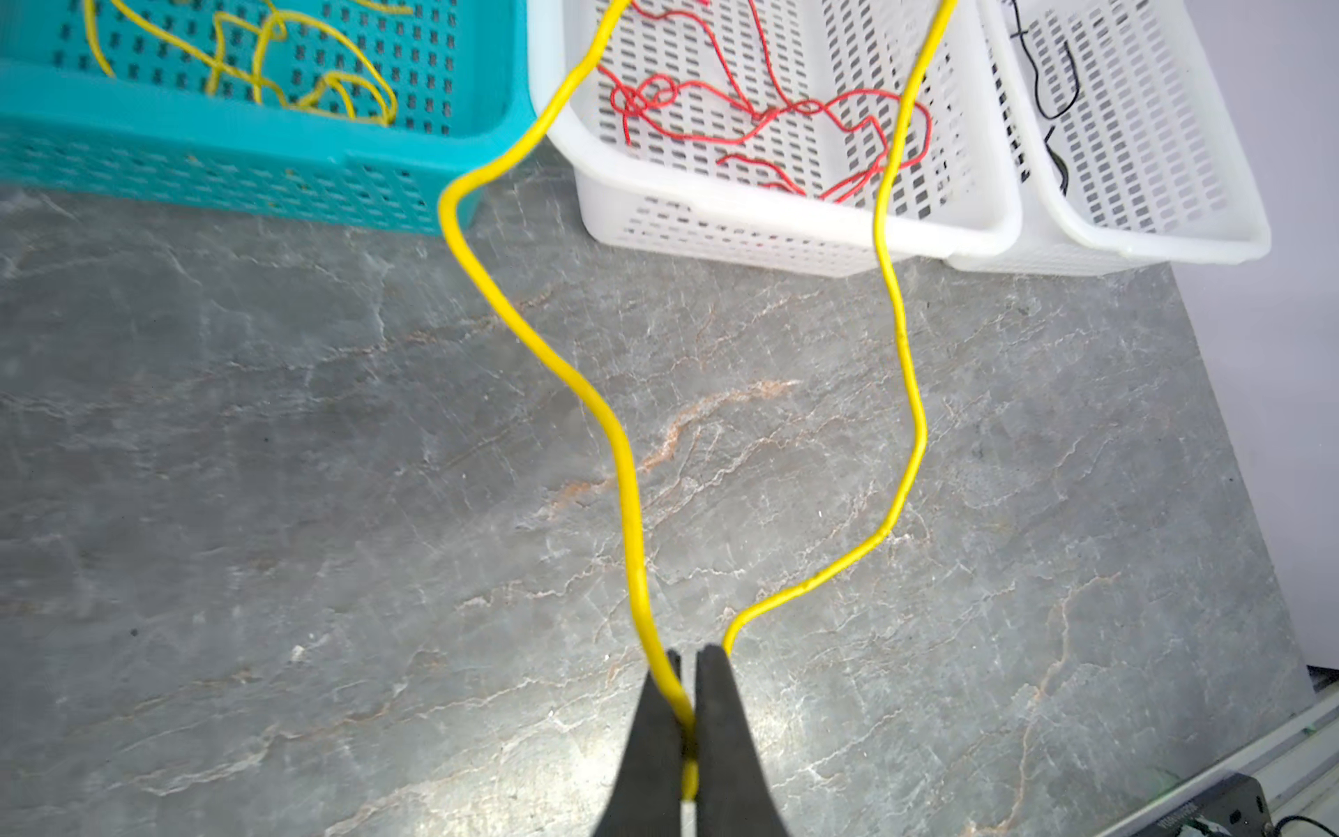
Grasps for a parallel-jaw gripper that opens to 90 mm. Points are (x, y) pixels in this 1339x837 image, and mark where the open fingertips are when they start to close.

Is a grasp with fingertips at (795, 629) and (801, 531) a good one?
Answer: Yes

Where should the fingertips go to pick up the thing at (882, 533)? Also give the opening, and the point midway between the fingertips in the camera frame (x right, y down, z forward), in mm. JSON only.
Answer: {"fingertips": [[846, 502], [903, 520]], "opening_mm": 44, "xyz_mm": [123, 58, 295]}

